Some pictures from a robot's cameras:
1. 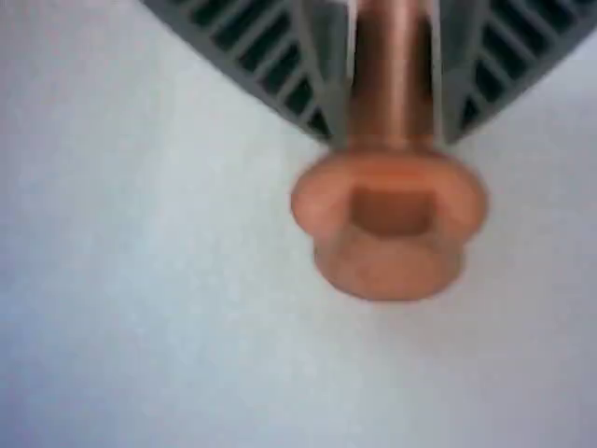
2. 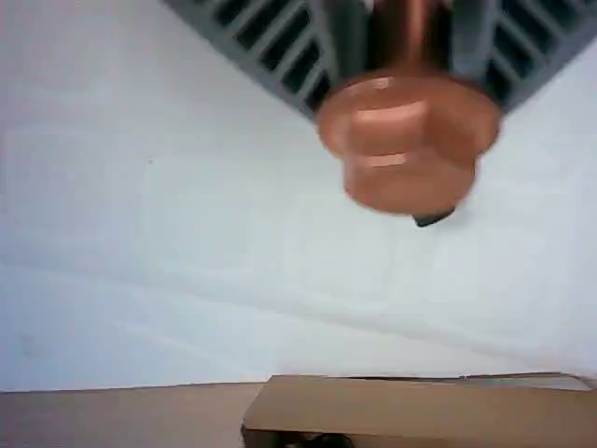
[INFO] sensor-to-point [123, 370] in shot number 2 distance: 31.5 cm
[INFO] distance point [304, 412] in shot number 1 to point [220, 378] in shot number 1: 3.3 cm
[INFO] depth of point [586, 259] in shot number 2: 36.9 cm
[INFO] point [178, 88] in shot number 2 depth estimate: 38.4 cm
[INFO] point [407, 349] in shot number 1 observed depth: 13.5 cm
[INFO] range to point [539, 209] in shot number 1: 10.9 cm
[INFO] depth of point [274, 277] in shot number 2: 35.8 cm
